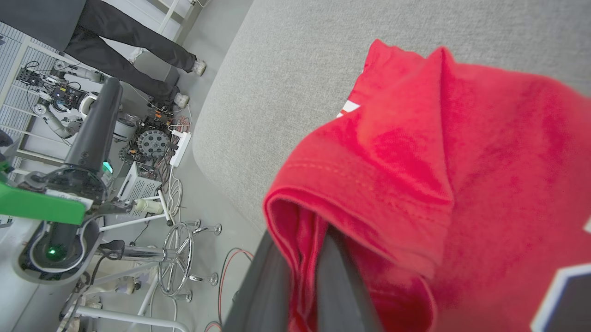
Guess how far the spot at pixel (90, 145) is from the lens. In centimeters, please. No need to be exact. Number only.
19
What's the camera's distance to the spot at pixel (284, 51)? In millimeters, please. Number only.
305
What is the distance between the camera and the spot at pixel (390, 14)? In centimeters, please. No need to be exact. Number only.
20
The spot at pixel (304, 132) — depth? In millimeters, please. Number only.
237
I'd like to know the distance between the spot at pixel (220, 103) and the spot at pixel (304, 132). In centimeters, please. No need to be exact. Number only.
24
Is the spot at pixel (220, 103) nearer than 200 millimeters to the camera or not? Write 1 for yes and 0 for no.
0
